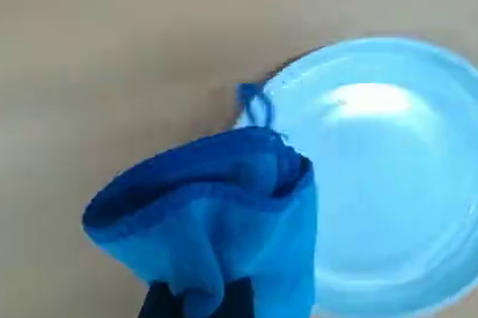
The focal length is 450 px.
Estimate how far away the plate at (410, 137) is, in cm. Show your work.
Real span ≈ 18.9 cm
Edge pixels: (374, 39), (440, 308)
Apparent span = sqrt((440 - 374)^2 + (308 - 39)^2) = 277 px
Distance from the camera = focal length * real span / apparent span = 450 * 18.9 / 277 = 30.7 cm
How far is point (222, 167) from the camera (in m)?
0.142
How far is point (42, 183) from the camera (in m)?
0.345
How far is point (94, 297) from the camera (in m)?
0.364
